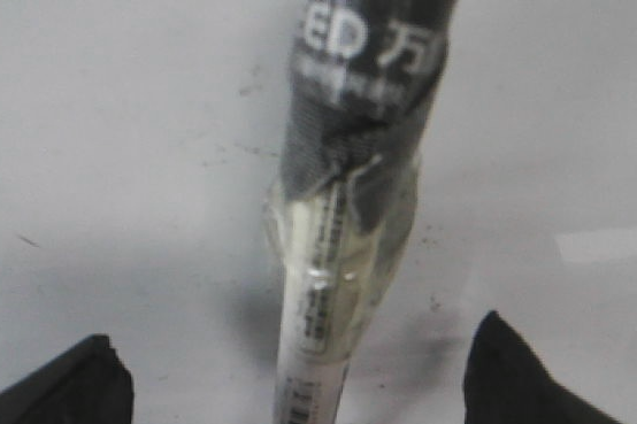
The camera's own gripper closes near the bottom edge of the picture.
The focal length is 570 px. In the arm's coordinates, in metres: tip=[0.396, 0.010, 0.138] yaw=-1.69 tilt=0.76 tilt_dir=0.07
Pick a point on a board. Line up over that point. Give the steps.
Board: at (102, 148)
Where the gripper would land: (296, 414)
Error right in the picture ~ -0.035 m
Error up in the picture ~ 0.046 m
Picture right, in the arm's axes = (cos(yaw), sin(yaw)) = (cos(-1.69), sin(-1.69)) = (-0.119, -0.993)
Picture up, in the arm's axes = (-sin(yaw), cos(yaw)) = (0.993, -0.119)
Move = error right * picture right + error up * picture up = -0.035 * (-0.119, -0.993) + 0.046 * (0.993, -0.119) = (0.050, 0.029) m
New position = tip + move = (0.396, 0.010) + (0.050, 0.029) = (0.446, 0.039) m
Distance to move = sqrt(0.050**2 + 0.029**2) = 0.058 m
Lined up before the move (within 0.02 m)? 0.058 >= 0.02, so no
